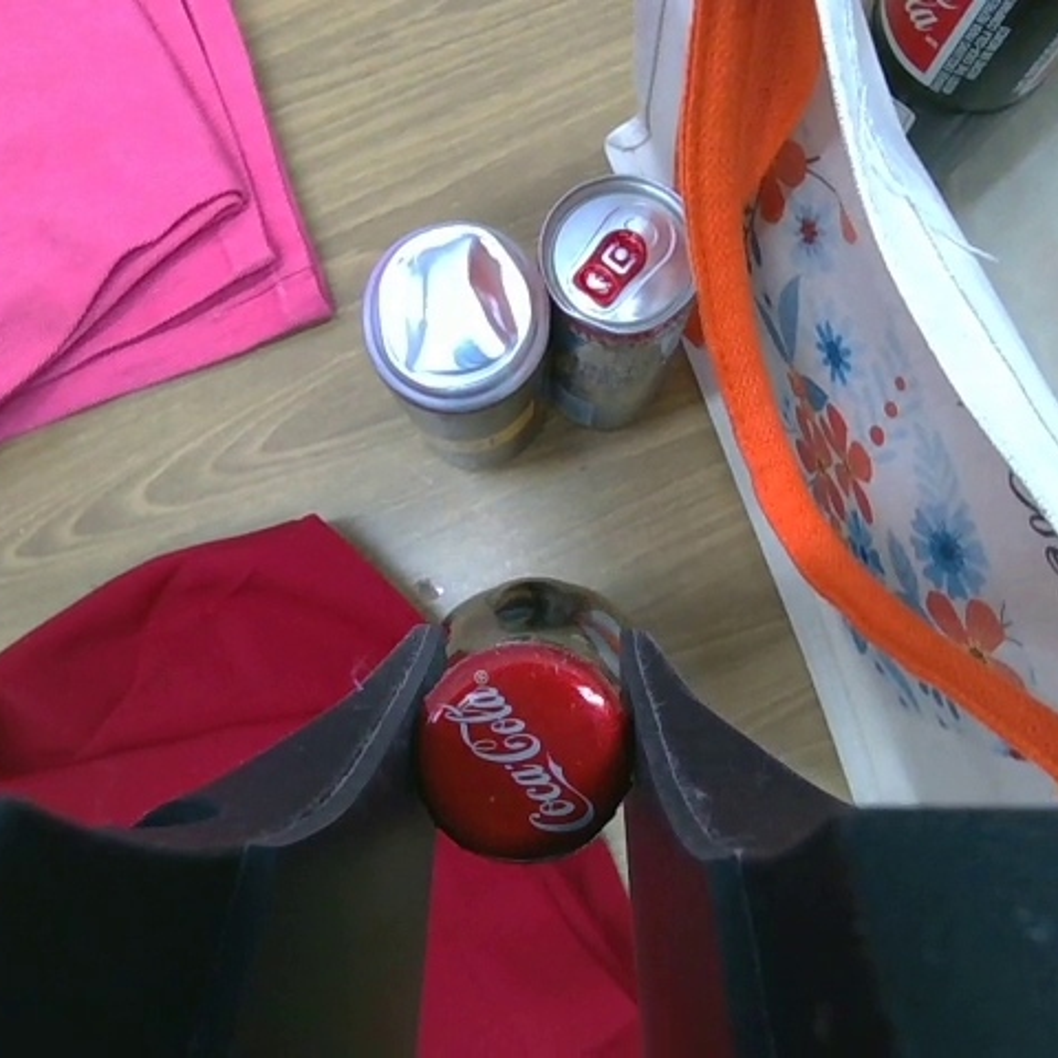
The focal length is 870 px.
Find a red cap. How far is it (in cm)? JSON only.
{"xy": [525, 726], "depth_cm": 10.1}
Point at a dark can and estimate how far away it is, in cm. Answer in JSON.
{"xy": [613, 247], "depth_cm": 26.6}
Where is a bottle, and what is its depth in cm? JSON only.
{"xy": [959, 60], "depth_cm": 27.0}
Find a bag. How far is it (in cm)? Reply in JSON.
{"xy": [823, 397], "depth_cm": 29.1}
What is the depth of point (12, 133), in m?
0.38
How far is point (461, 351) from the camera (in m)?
0.25
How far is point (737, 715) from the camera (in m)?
0.39
